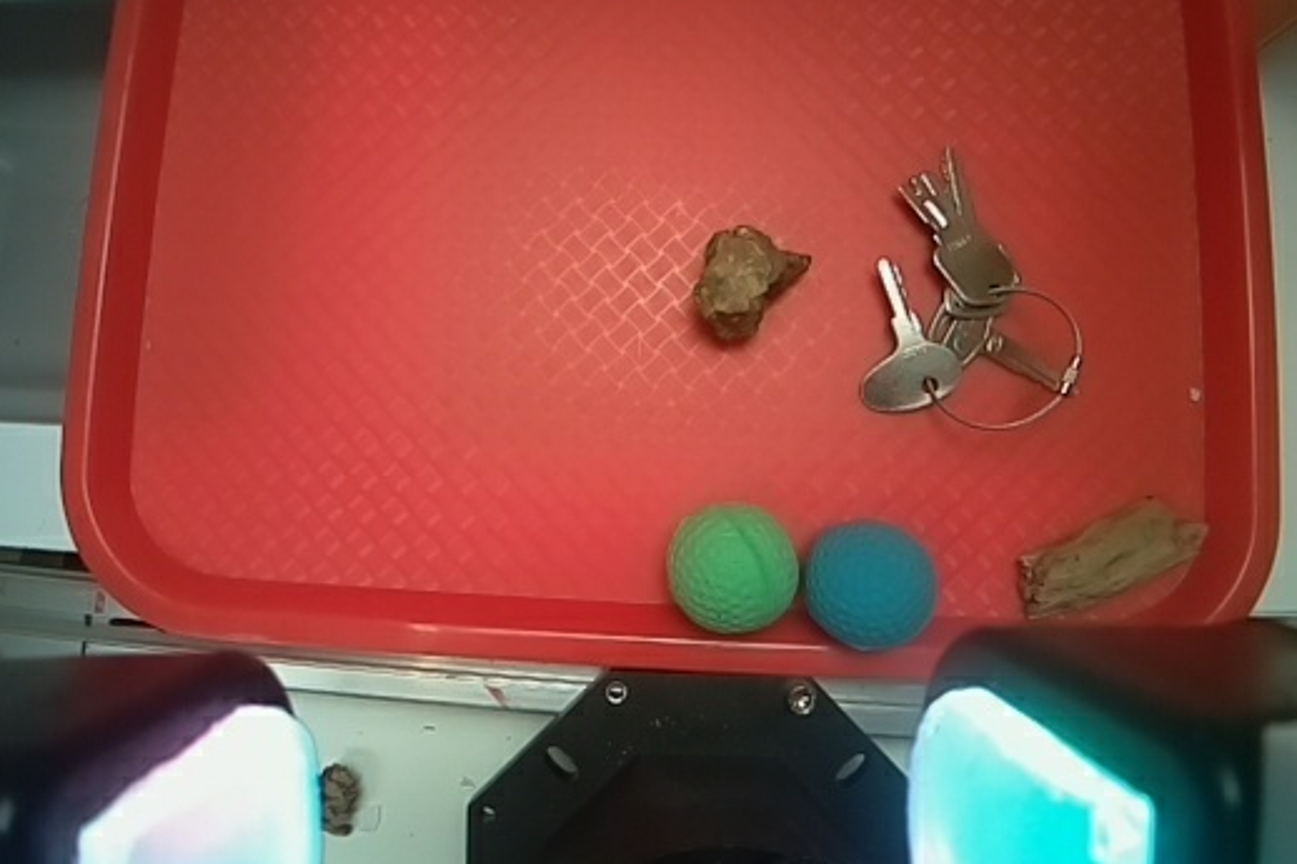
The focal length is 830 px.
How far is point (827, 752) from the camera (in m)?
0.251
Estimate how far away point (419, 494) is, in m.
0.289
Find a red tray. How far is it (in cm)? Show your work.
Position in the image: (426, 73)
Edge pixels: (90, 210), (1268, 271)
Span in the image = √((1268 - 90)² + (271 - 210)²) = 1180 px
Real span ≈ 42.3 cm
Depth = focal length × real span / span in the image = 830 × 42.3 / 1180 = 29.8 cm
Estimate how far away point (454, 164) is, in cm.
30.0
